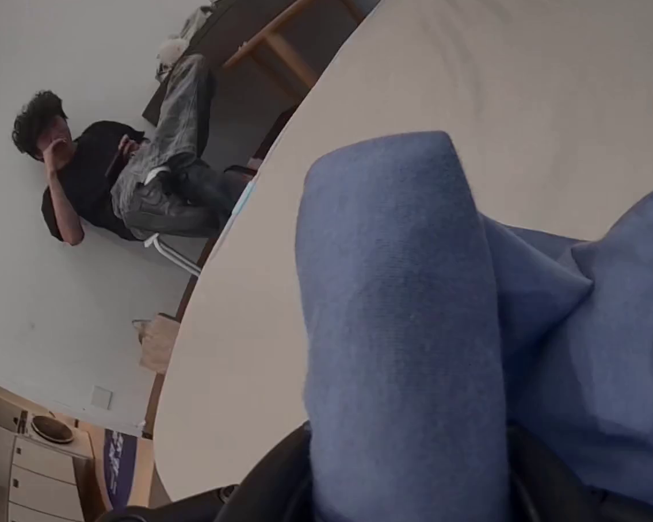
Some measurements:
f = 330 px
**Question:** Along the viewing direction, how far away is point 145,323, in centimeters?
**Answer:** about 124.1 centimeters

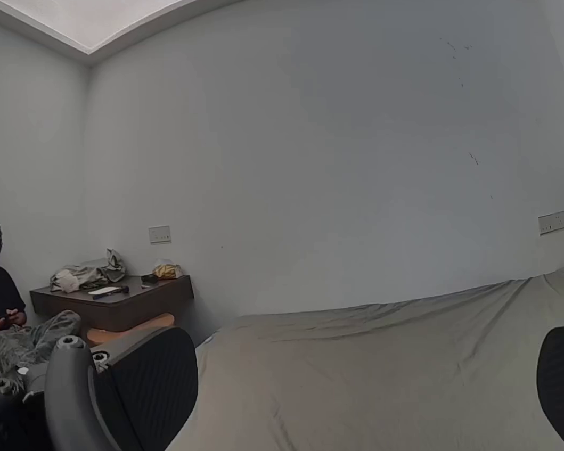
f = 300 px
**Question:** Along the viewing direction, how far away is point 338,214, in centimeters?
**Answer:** about 144.8 centimeters

